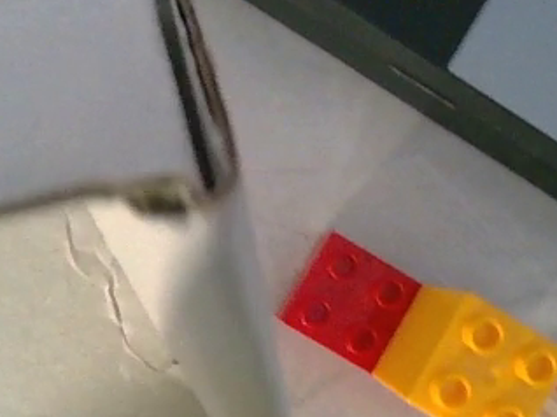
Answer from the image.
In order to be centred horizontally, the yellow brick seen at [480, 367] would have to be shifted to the left.
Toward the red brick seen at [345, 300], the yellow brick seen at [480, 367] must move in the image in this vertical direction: up.
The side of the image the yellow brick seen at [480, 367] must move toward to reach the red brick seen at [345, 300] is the left.
